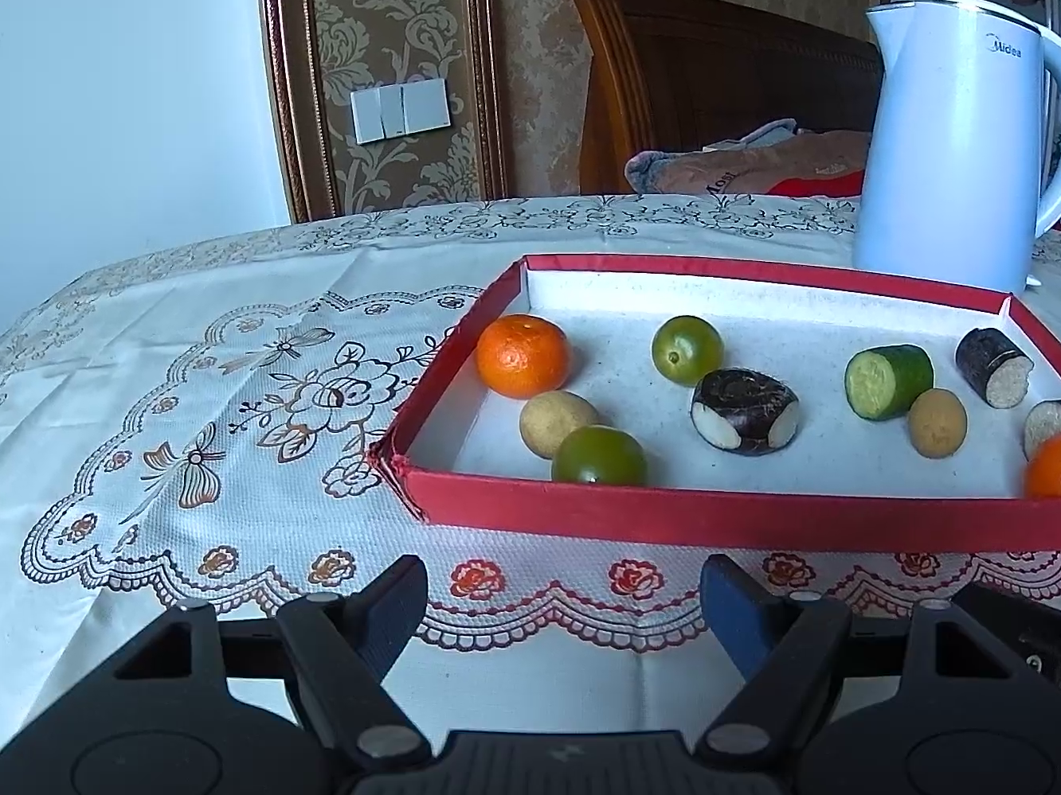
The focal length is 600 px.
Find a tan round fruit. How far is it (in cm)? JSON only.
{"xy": [551, 415], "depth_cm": 22.5}
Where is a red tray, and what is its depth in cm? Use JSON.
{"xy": [449, 437], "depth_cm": 24.2}
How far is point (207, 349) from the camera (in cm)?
35.2
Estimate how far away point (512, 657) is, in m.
0.166
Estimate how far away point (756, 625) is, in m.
0.098
